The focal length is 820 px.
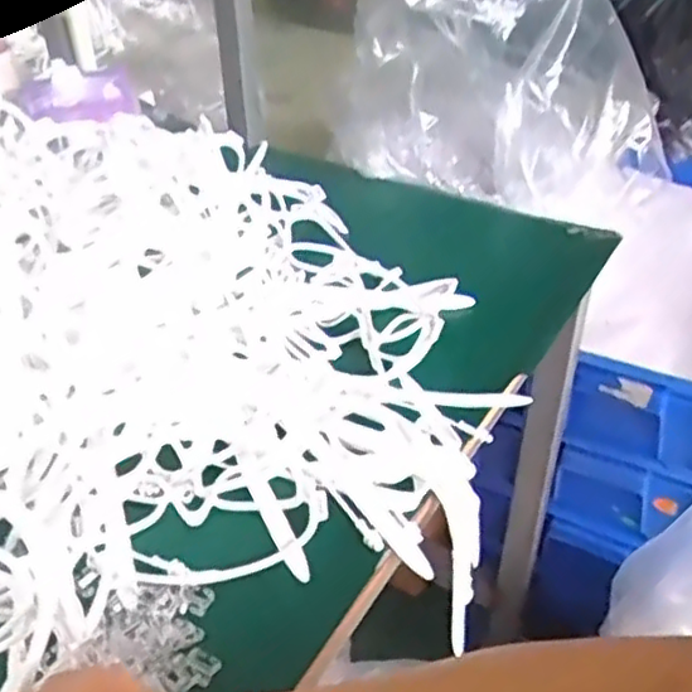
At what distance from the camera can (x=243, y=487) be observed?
55.1cm

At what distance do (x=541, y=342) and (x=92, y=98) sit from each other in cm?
62.1

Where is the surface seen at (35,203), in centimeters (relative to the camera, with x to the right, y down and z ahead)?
(-24.8, -11.4, 66.5)

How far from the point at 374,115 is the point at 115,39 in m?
0.791

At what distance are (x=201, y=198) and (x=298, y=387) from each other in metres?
0.204

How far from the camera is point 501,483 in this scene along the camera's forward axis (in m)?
1.109

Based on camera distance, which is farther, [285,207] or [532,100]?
[532,100]

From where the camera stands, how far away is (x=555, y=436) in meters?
1.034

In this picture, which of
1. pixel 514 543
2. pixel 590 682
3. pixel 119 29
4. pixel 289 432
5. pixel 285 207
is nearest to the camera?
pixel 590 682

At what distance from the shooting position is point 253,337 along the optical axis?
2.129 ft

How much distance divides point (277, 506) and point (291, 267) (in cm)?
25.1

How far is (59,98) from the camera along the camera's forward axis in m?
0.991

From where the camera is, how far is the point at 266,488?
54.8 cm

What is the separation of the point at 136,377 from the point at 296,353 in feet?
0.404

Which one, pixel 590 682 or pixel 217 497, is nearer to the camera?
pixel 590 682

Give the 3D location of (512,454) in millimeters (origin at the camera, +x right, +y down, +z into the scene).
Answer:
(220, 143, 1069)

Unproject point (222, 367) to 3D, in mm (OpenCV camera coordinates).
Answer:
(-93, 16, 619)

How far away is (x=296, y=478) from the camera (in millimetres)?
517

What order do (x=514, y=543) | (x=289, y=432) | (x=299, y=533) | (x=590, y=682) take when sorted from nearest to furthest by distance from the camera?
(x=590, y=682), (x=299, y=533), (x=289, y=432), (x=514, y=543)

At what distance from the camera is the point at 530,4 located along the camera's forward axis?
950mm

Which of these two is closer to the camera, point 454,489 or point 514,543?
point 454,489

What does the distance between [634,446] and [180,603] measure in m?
0.667

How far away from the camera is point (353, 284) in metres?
0.704
